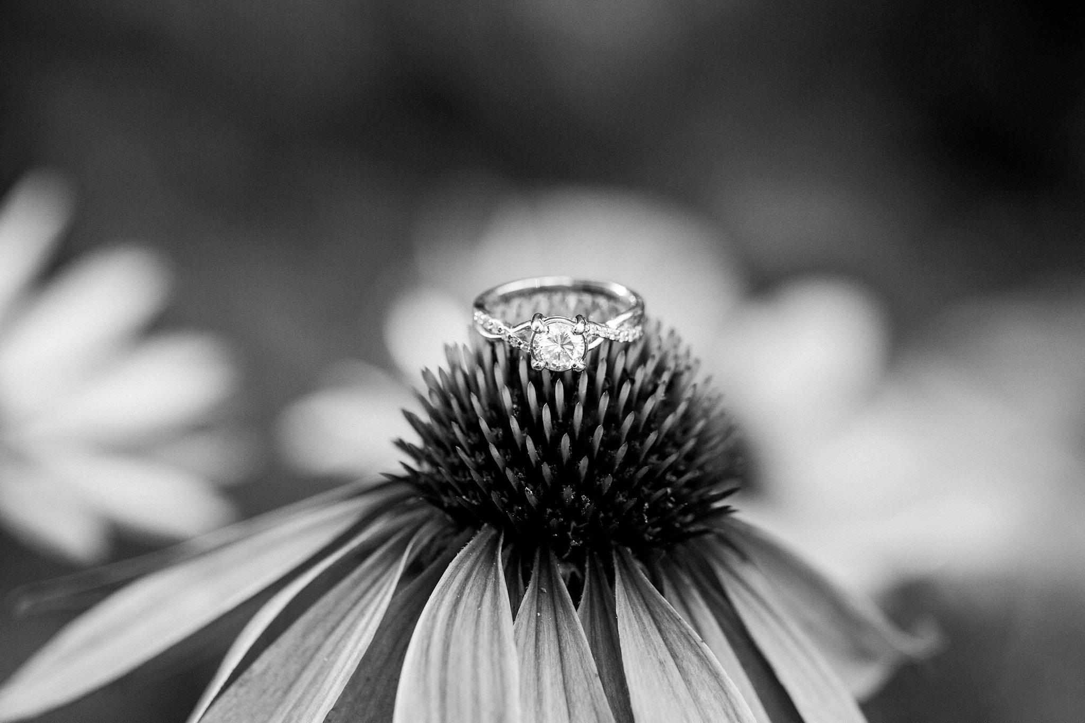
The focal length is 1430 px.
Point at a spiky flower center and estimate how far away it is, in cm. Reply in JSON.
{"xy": [576, 446], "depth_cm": 15.6}
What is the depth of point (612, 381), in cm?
16.4
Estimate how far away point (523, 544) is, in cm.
15.3
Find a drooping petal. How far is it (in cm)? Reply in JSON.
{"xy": [179, 553], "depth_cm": 16.4}
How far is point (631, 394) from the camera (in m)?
0.16
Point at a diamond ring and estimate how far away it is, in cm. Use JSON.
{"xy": [559, 318], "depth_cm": 16.0}
